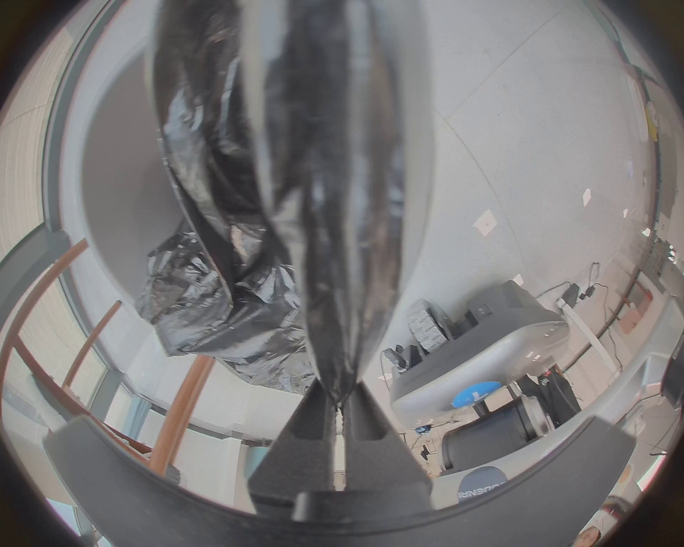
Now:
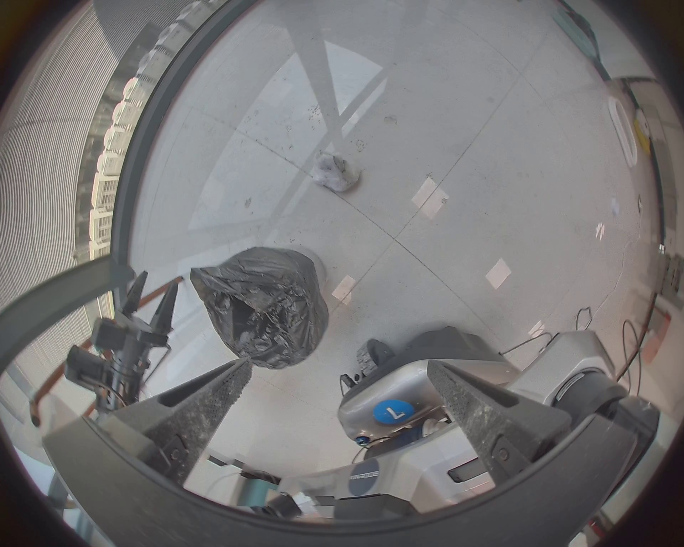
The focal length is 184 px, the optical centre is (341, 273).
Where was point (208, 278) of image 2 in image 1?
moved
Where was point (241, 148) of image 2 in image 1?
out of view
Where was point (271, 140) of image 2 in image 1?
out of view
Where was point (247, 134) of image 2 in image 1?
out of view
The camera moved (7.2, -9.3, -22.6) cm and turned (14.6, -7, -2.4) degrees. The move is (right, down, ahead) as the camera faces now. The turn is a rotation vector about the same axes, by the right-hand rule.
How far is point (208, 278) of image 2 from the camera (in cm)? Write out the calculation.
Match in image 1: it moved, so can't triangulate
Depth by eye ≈ 23.8 cm
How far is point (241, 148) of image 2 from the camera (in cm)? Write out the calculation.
Match in image 1: out of view, so can't triangulate
Depth by eye ≈ 40.9 cm
